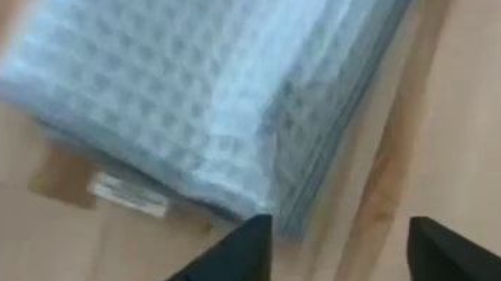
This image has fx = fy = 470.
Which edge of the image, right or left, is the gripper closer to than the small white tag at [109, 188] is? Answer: right
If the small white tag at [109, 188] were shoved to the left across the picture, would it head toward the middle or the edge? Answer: the edge
